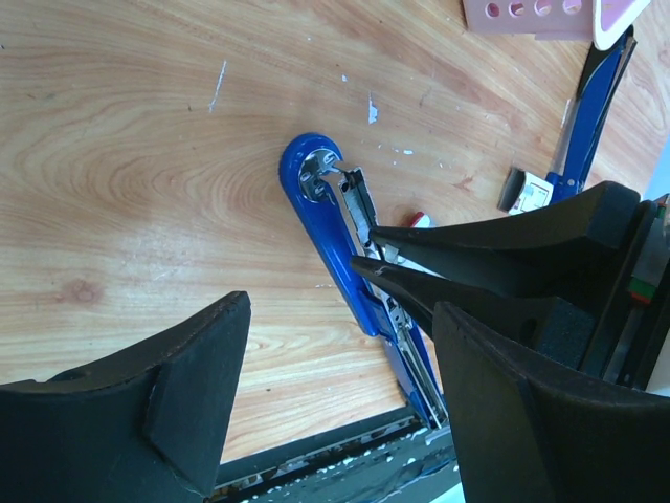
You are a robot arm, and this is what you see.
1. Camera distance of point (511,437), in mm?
79
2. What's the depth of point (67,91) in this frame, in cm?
14.4
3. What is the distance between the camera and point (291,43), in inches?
7.6
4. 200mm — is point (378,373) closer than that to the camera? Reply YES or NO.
NO
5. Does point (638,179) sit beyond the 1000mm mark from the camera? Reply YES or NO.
NO
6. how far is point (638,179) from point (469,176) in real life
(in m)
0.448
